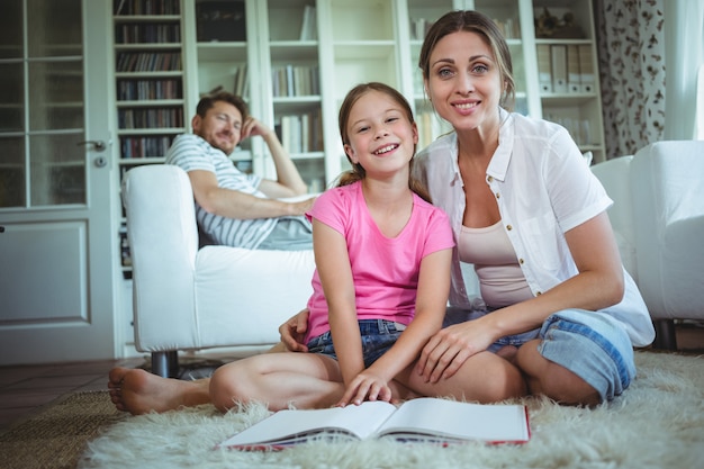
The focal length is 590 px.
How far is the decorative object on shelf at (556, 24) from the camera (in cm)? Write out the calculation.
Opposite edges: (535, 32), (584, 33)
Physical size ~ 30.3 cm
Apparent size = sqrt((584 - 535)**2 + (33 - 32)**2) = 49 px
Depth = focal length * physical size / apparent size = 590 * 30.3 / 49 = 364.8 cm
